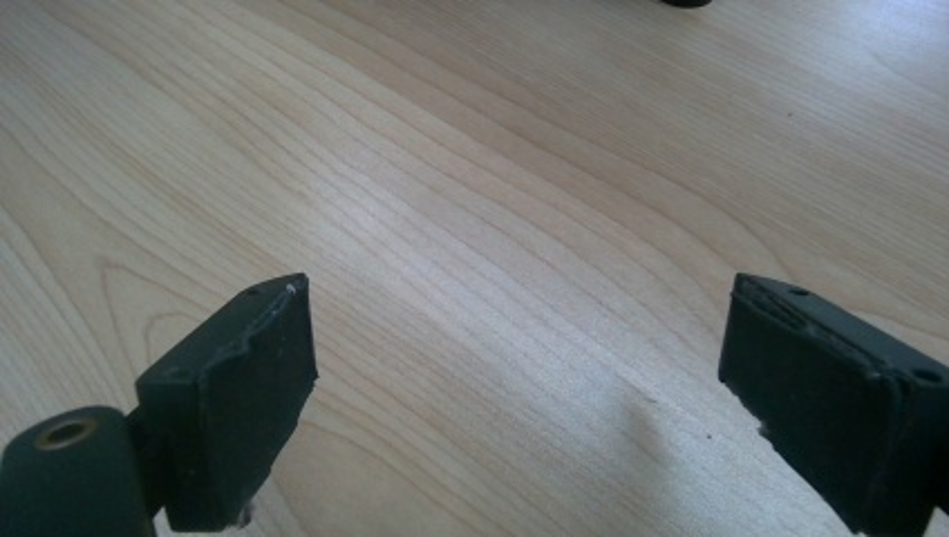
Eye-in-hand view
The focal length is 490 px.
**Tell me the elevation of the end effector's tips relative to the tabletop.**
3 centimeters

